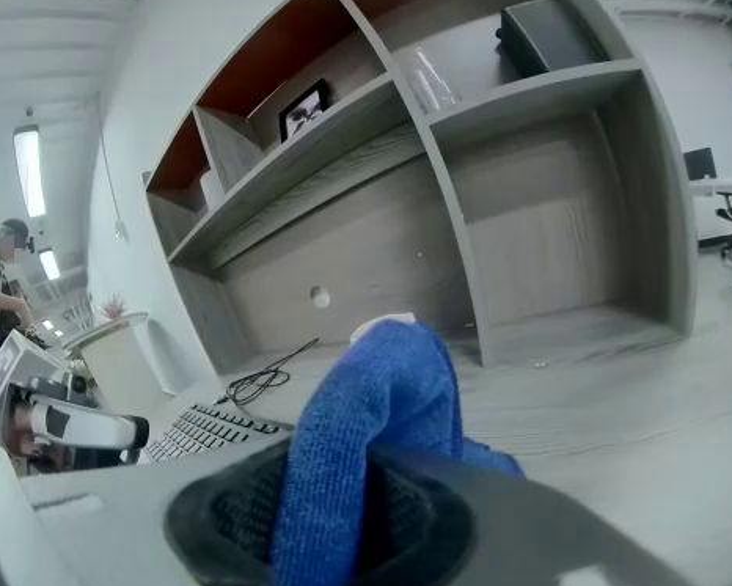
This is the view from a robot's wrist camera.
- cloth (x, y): (333, 457)
